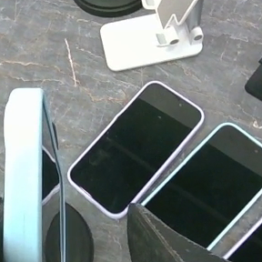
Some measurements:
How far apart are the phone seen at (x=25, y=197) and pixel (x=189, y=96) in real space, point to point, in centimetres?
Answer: My estimate is 32.6 cm.
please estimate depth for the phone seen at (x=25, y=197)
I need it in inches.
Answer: Maybe 4.2 in.
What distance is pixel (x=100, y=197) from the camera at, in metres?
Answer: Somewhere near 0.356 m.
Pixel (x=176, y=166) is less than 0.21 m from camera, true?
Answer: no
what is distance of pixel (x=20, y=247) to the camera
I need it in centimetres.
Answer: It's 10.3 cm away.
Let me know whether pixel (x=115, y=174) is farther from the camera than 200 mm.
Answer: yes
